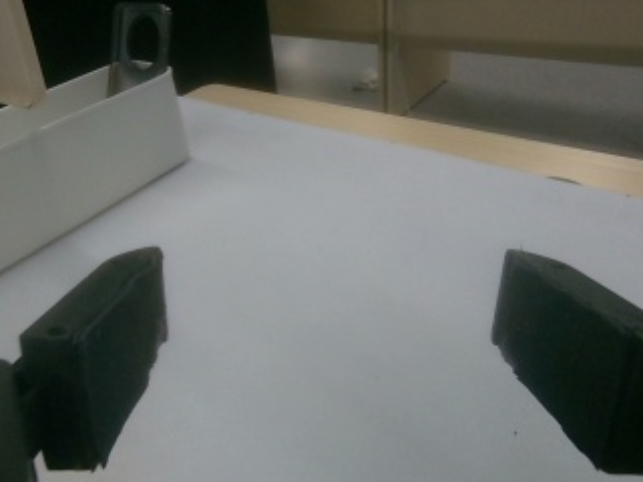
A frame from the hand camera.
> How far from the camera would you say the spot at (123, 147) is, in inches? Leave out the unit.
15.4
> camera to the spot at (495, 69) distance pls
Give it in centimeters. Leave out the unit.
232.5
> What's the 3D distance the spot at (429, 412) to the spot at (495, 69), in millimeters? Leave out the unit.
2463
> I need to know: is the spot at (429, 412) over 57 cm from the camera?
Nope.
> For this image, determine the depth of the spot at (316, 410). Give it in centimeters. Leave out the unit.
23.3
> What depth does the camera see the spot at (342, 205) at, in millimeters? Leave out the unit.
371
